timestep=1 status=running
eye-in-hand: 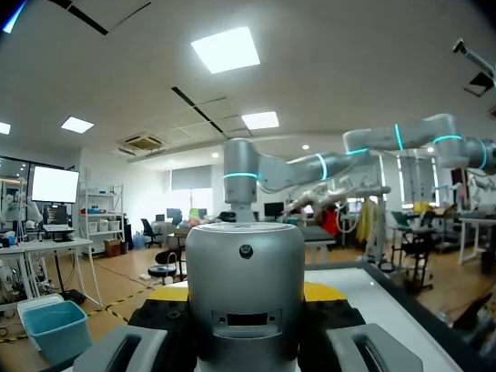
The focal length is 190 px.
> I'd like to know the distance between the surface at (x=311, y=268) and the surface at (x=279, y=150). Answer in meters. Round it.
4.3 metres
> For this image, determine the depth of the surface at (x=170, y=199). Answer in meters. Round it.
5.6 metres
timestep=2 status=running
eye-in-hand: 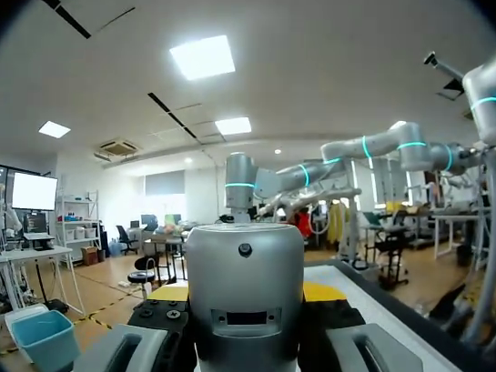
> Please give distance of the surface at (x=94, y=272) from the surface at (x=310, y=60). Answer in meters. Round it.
4.8 metres
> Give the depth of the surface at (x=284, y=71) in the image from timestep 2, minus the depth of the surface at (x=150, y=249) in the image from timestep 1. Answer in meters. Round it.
-2.6 metres
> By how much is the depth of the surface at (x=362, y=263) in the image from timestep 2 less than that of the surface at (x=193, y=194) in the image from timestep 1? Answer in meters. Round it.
3.7 metres
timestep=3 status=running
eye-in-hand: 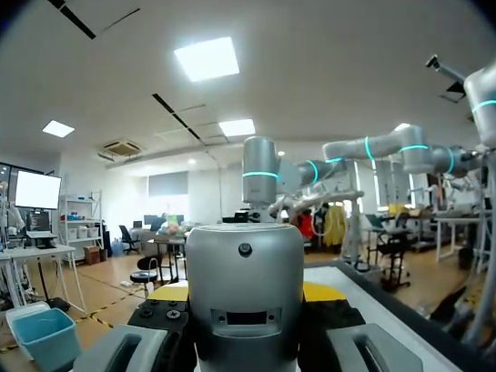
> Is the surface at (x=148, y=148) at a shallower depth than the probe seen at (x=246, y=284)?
no
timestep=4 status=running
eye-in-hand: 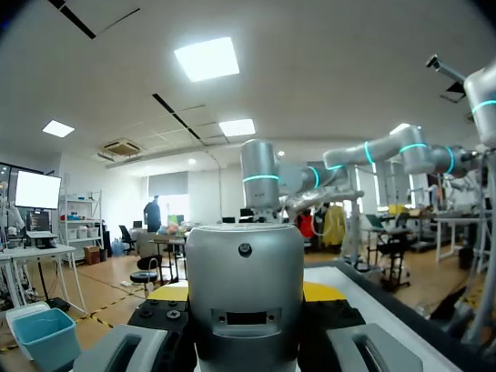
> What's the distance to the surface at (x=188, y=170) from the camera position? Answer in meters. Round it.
5.4 metres
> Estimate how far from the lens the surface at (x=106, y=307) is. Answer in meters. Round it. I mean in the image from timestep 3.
1.4 metres
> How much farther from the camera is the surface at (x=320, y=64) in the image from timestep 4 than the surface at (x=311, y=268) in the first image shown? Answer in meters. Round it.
1.1 metres
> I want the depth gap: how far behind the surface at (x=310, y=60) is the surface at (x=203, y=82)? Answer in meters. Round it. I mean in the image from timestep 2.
0.3 metres
